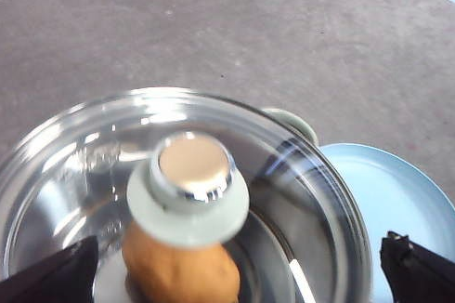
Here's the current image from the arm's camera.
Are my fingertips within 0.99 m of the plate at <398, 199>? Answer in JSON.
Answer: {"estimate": true}
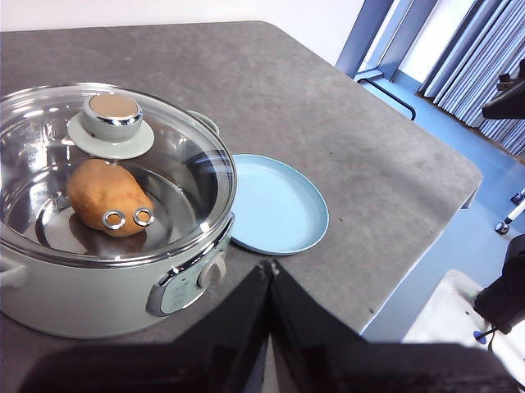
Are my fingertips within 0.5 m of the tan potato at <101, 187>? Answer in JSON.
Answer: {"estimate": true}
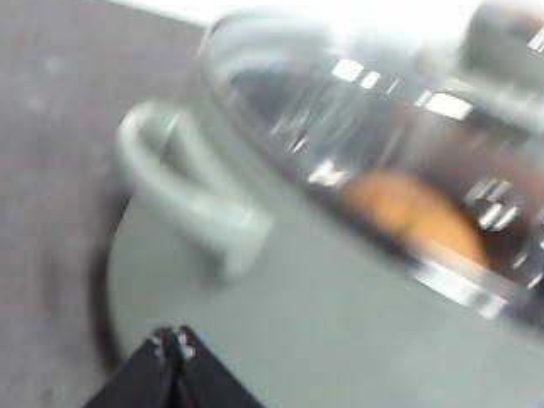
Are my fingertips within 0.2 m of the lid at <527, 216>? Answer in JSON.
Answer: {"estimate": false}
